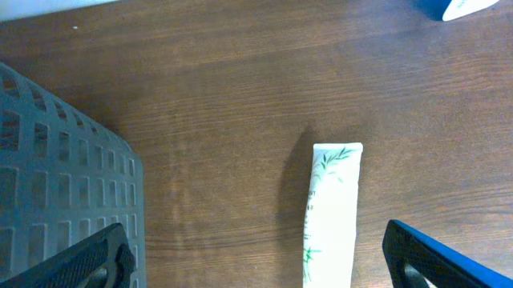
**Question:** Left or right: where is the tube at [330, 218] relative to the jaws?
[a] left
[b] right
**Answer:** [b]

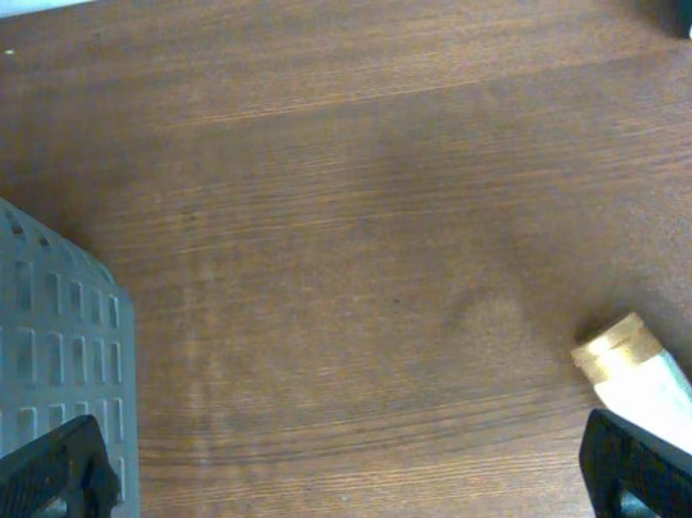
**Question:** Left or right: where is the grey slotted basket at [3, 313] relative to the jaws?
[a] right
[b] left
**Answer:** [b]

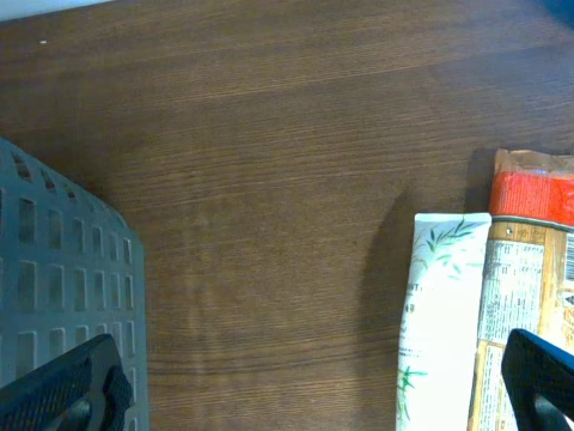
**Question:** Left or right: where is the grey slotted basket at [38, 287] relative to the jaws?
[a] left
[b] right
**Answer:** [a]

